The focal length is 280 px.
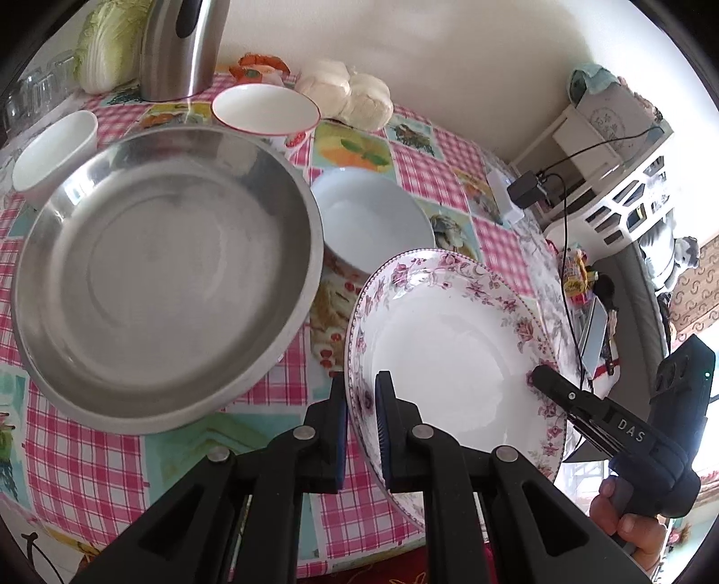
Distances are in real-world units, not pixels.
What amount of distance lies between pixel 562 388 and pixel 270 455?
0.193 m

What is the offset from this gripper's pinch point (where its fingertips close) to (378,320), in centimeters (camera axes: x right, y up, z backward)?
(1.1, 2.9, -2.1)

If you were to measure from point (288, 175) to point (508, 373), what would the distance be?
0.738ft

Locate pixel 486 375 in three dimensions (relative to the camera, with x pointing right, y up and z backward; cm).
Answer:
(9.2, -4.8, -18.0)

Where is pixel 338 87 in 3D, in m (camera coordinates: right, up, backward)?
(-0.027, 0.294, -0.278)

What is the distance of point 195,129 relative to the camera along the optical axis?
0.166 metres

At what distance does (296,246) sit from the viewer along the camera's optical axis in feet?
0.579

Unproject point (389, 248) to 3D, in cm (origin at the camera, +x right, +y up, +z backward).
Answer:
(2.8, 5.4, -24.1)

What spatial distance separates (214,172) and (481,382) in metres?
0.261

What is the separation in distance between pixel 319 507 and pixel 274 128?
1.213 feet

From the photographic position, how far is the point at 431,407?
15.0 centimetres

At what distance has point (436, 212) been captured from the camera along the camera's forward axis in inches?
13.51

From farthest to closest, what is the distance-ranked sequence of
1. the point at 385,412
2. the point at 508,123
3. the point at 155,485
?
the point at 508,123 → the point at 155,485 → the point at 385,412

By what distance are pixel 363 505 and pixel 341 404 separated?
134 millimetres

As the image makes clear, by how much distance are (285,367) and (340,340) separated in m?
0.051

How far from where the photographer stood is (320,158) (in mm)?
294

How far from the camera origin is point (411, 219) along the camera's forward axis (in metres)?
0.244

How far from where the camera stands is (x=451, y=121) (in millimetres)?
536

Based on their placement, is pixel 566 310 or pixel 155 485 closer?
pixel 155 485

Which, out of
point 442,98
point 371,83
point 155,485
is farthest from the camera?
point 442,98

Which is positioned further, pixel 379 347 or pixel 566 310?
pixel 566 310

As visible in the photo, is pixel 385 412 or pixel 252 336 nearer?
pixel 385 412

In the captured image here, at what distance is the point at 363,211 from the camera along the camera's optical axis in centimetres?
24.5

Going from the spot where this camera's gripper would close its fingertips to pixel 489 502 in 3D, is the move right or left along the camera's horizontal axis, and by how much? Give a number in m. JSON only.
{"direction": "right", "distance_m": 0.039}

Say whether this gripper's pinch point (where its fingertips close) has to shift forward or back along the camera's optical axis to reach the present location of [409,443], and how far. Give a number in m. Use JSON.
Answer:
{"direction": "back", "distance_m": 0.054}

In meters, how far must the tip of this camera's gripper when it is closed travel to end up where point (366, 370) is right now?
0.007

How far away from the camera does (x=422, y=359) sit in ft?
0.532
